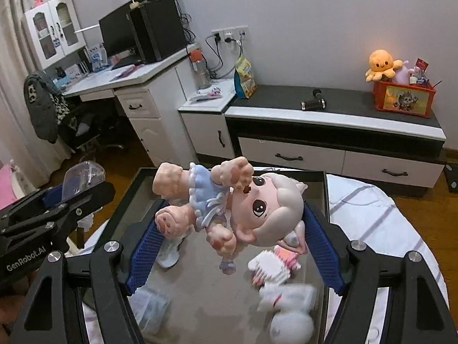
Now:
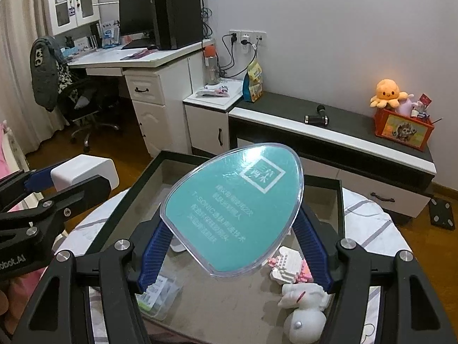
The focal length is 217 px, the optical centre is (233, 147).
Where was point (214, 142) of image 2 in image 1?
[216, 144]
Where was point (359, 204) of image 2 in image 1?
[355, 192]
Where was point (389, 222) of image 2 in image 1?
[392, 207]
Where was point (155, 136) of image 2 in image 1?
[157, 149]
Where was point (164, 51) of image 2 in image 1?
[150, 64]
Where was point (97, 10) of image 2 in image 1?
[81, 37]
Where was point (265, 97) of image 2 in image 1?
[260, 91]
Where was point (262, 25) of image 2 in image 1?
[243, 19]
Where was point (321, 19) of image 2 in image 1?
[299, 2]
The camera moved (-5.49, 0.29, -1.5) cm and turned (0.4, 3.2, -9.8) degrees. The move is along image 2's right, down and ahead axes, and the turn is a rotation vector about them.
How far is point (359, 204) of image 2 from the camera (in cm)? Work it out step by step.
In image 1: (355, 192)
Lens distortion: too large to triangulate
Estimated depth ≈ 29.4 cm
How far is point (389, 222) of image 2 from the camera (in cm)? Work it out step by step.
In image 1: (392, 207)
Lens distortion: too large to triangulate
Estimated depth ≈ 25.8 cm
